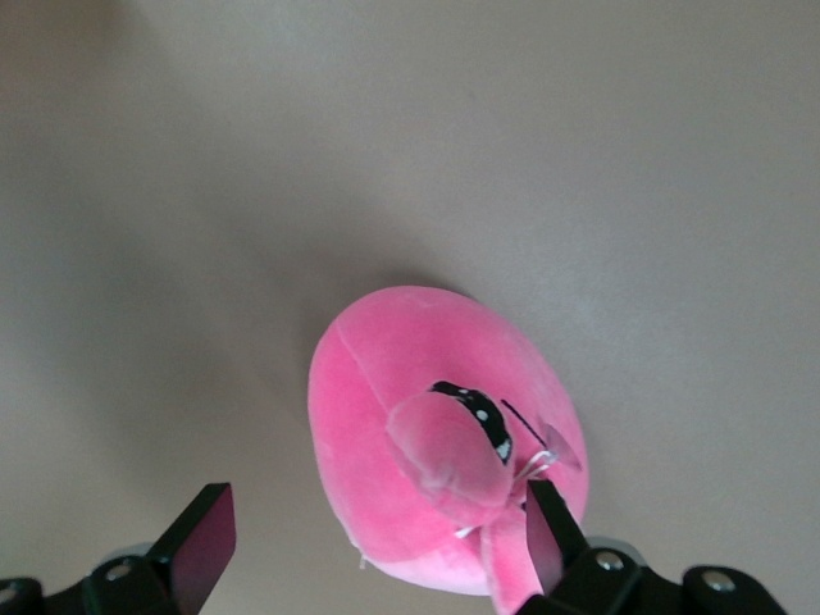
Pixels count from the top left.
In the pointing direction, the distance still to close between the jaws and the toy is 2 cm.
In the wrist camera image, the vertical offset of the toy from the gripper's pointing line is 2 cm up.
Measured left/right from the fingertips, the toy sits 2 cm right.
